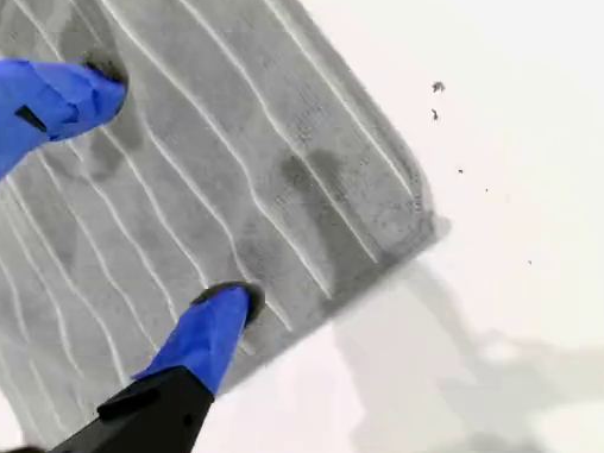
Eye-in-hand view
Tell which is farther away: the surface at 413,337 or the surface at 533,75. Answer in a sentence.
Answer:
Between the surface at 413,337 and the surface at 533,75, the one lying at greater depth is the surface at 413,337.
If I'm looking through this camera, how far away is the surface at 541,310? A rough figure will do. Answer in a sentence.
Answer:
The surface at 541,310 sits 0.18 meters from the camera.
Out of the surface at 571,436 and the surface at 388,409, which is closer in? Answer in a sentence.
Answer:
The nearer to the camera, of the surface at 571,436 and the surface at 388,409, is the surface at 571,436.
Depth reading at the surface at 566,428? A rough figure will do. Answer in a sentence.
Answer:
Judging by eye, the surface at 566,428 is 0.18 meters from the camera.
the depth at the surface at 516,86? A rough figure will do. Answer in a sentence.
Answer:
The camera's distance to the surface at 516,86 comes out to 0.18 meters.
